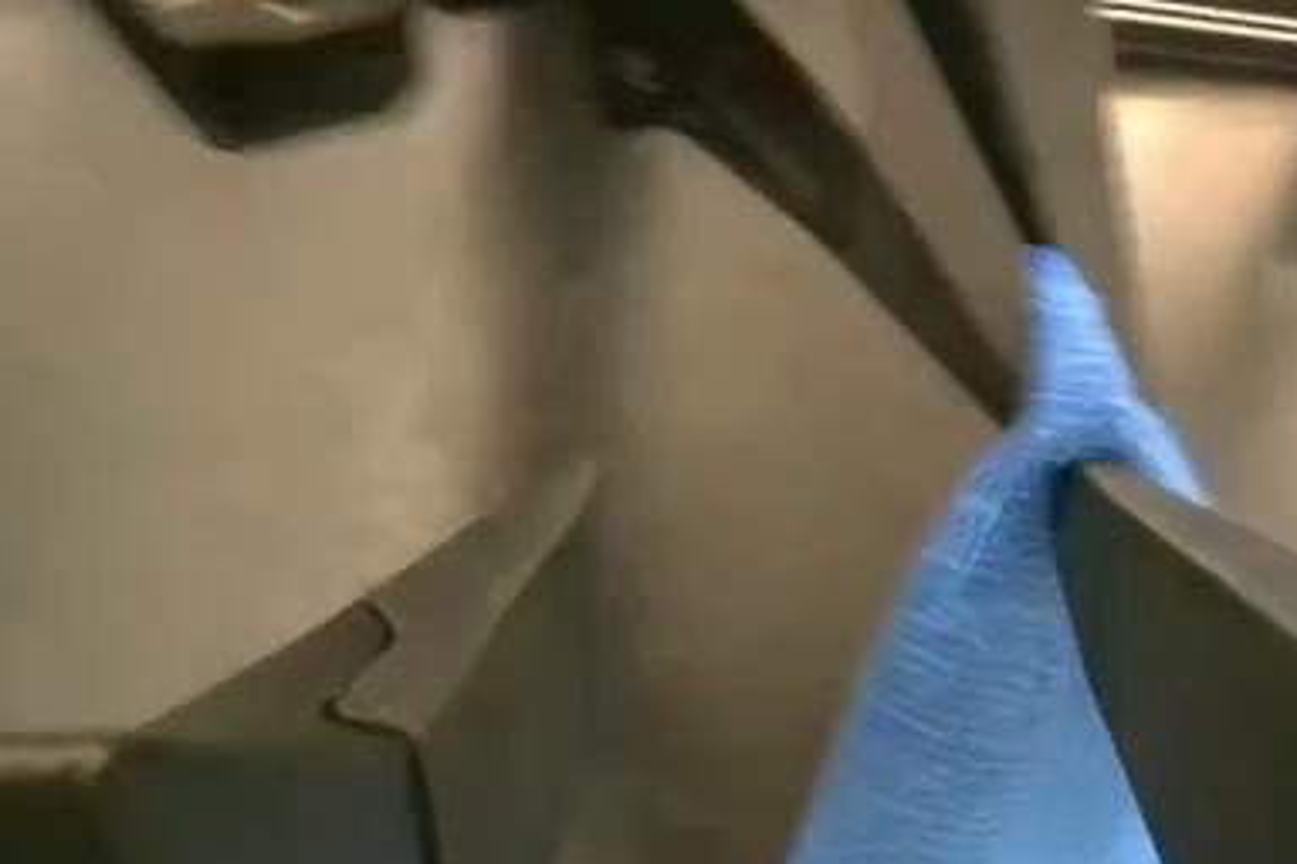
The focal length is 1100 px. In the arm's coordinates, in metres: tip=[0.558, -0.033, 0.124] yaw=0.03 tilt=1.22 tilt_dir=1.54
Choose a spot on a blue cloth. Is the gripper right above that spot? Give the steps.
Blue cloth: pixel (976, 825)
Going straight down, the gripper lands: below the picture
Error right in the picture ≈ 0.018 m
Error up in the picture ≈ -0.019 m (measured parallel to the ground, though from here the point appears above the landing spot)
Picture right, in the arm's axes = (cos(yaw), sin(yaw)) = (cos(0.03), sin(0.03)) = (1.000, 0.030)
Picture up, in the arm's axes = (-sin(yaw), cos(yaw)) = (-0.030, 1.000)
Move = error right × picture right + error up × picture up = 0.018 × (1.000, 0.030) + (-0.019) × (-0.030, 1.000) = (0.019, -0.018) m
Target = tip + move = (0.558, -0.033) + (0.019, -0.018) = (0.577, -0.051) m
Distance to move = √(0.019² + (-0.018)²) = 0.026 m
Lined up (within 0.02 m)? 0.026 ≥ 0.02, so no
